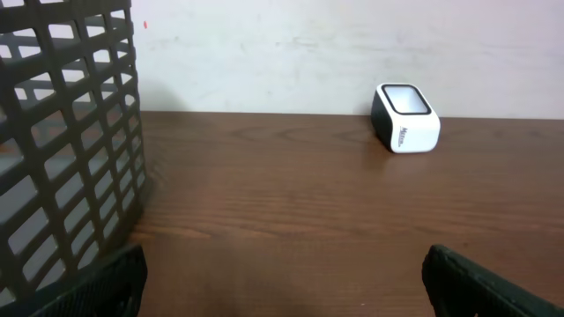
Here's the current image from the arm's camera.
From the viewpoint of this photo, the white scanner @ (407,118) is 0.46 metres away.
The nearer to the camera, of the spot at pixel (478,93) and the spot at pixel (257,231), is the spot at pixel (257,231).
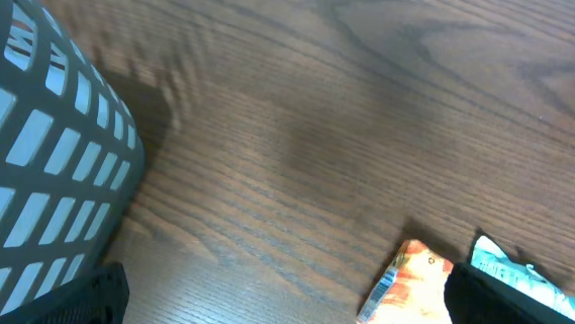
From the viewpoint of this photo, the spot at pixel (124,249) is 0.26 metres away.
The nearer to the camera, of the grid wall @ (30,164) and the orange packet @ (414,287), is the grid wall.
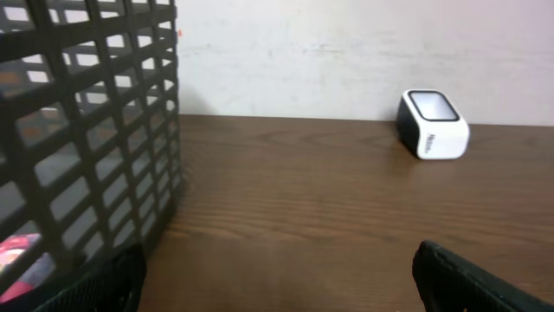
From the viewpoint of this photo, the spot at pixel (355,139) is 0.54 metres away.
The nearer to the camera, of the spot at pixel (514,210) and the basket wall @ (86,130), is the basket wall @ (86,130).
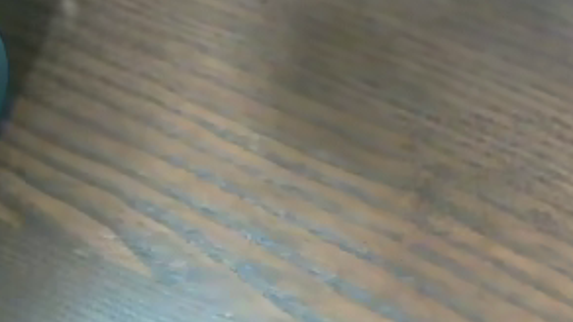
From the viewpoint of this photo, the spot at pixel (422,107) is 0.28 metres away.
